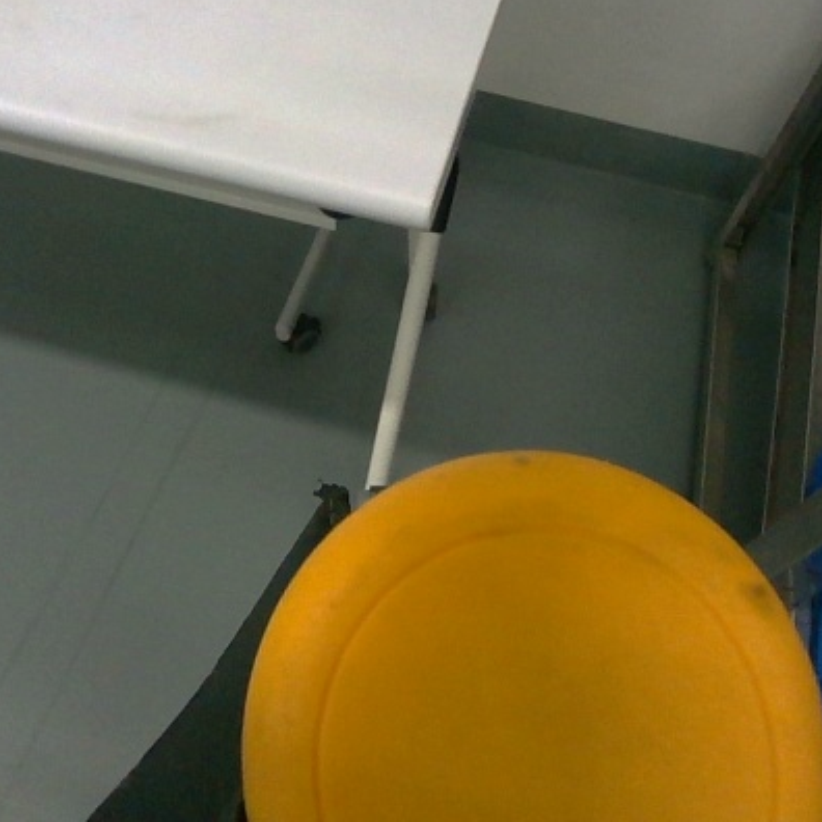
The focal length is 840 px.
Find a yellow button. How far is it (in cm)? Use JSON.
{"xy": [528, 636], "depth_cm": 6.4}
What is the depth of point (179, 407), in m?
1.183
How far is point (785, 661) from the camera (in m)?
0.064
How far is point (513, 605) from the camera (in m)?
0.065
